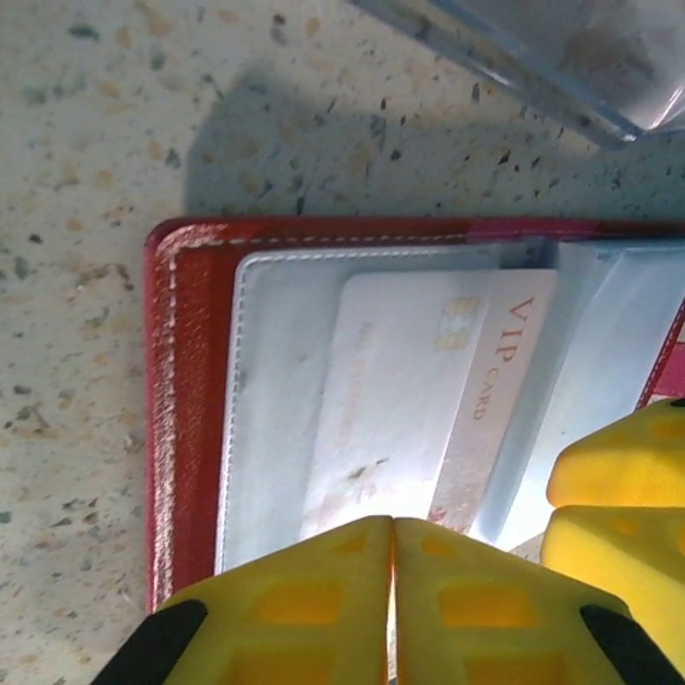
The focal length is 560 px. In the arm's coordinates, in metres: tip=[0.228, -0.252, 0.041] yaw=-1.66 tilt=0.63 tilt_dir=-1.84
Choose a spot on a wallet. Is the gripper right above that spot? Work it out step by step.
Wallet: at (193, 257)
Going straight down, the gripper lands at: (327, 466)
Gap right in the image ≈ -0.015 m
Gap up in the image ≈ 0.047 m
Image right, in the arm's axes = (cos(yaw), sin(yaw)) = (cos(-1.66), sin(-1.66)) = (-0.089, -0.996)
Image up, in the arm's axes = (-sin(yaw), cos(yaw)) = (0.996, -0.089)
Move = gap right × image right + gap up × image up = -0.015 × (-0.089, -0.996) + 0.047 × (0.996, -0.089) = (0.048, 0.011) m
New position = tip + move = (0.228, -0.252) + (0.048, 0.011) = (0.276, -0.241) m
Distance to move = √(0.048² + 0.011²) = 0.049 m
Lined up (within 0.02 m)? 0.049 ≥ 0.02, so no
